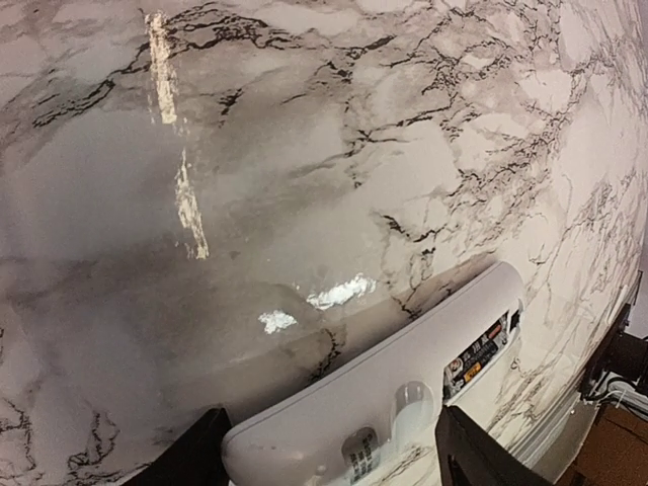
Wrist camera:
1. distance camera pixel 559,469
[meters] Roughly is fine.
About 0.53 m from the camera.
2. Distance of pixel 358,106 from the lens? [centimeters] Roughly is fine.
Looks like 9 cm.
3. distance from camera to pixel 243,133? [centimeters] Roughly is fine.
It's about 8 cm away.
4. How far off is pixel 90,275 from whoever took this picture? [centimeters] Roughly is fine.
Looks like 7 cm.
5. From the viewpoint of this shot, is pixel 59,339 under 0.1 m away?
yes
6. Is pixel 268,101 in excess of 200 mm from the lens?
no
